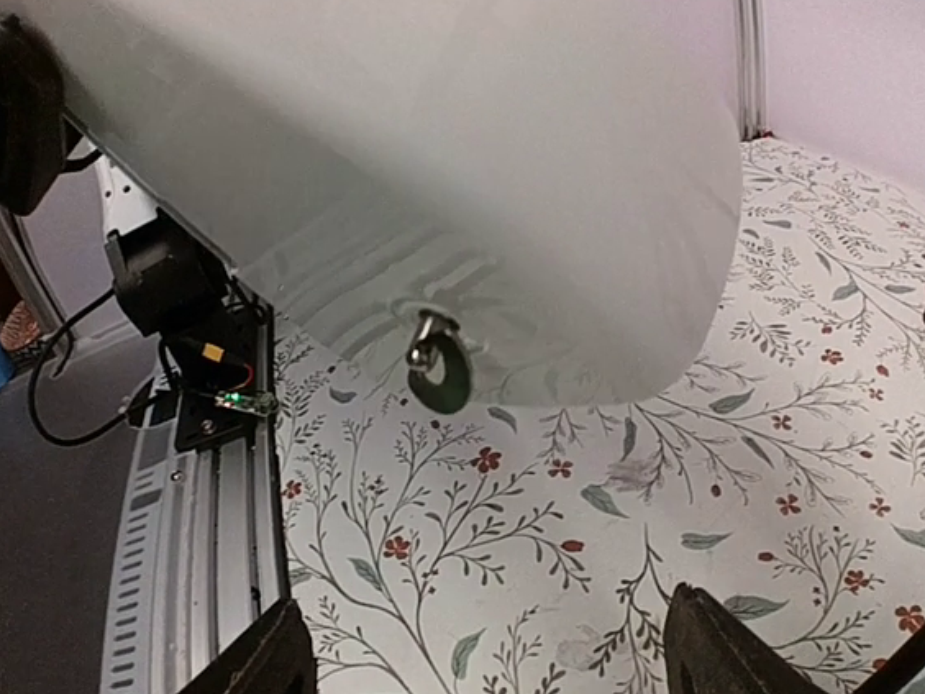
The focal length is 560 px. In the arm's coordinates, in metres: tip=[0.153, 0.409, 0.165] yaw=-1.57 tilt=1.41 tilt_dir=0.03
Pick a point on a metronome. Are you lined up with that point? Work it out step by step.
Metronome: at (448, 163)
Going straight down, the gripper lands: below the picture
Offset right in the picture ~ 0.009 m
Offset up in the picture ~ 0.028 m
Picture right, in the arm's axes = (cos(yaw), sin(yaw)) = (cos(-1.57), sin(-1.57)) = (0.001, -1.000)
Picture up, in the arm's axes = (-sin(yaw), cos(yaw)) = (1.000, 0.001)
Move = offset right * picture right + offset up * picture up = 0.009 * (0.001, -1.000) + 0.028 * (1.000, 0.001) = (0.028, -0.009) m
Goal = tip + move = (0.153, 0.409) + (0.028, -0.009) = (0.181, 0.400) m
Distance to move = sqrt(0.028**2 + (-0.009)**2) = 0.029 m
Lined up (within 0.02 m)? 0.029 >= 0.02, so no
